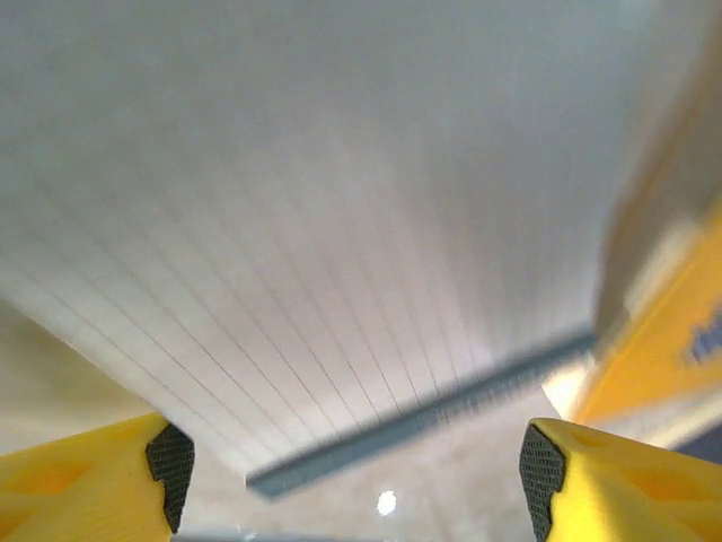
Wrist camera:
the surface at column 362, row 477 → the white ruled notebook at column 340, row 260 length ... 10.4 cm.
the white ruled notebook at column 340, row 260 distance from lens ... 8.6 cm.
camera depth of the surface at column 526, row 149 ... 8.4 cm.
distance from camera to the surface at column 314, row 141 ... 7.0 cm.
more distant: the surface at column 407, row 256 or the surface at column 362, row 477 ... The surface at column 362, row 477.
shallower of the surface at column 531, row 445 and the surface at column 385, row 504 ... The surface at column 531, row 445.
